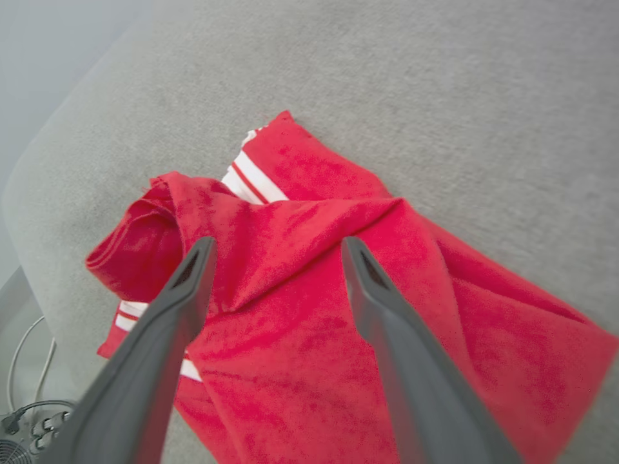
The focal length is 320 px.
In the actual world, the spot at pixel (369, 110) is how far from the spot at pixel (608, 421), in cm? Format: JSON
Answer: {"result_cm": 19.1}
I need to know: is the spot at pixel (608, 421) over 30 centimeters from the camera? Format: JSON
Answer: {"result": false}
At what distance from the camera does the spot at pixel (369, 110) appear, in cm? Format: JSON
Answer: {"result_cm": 21.4}
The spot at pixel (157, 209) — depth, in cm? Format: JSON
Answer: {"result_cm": 16.2}
